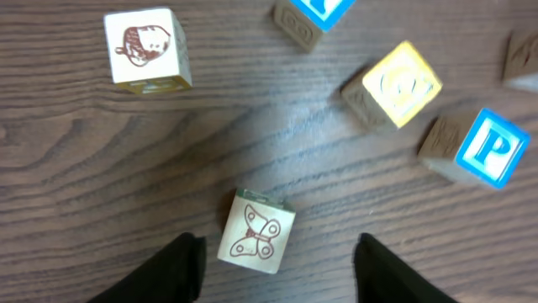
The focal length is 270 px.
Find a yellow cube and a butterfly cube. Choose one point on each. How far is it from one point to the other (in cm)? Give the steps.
Yellow cube: pixel (403, 80), depth ~ 12.8 cm
Butterfly cube: pixel (255, 233), depth ~ 12.5 cm
Difference across the image ~ 10.0 cm
Depth difference = 12.8 - 12.5 = 0.3 cm
Straight-line distance = sqrt(difference across the image**2 + depth difference**2) = sqrt(10.0**2 + 0.3**2) = 10.0 cm
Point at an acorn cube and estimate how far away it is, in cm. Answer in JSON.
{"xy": [145, 46], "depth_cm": 12.0}
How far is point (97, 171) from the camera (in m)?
0.149
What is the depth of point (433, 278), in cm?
16.4
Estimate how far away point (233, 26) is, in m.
0.153
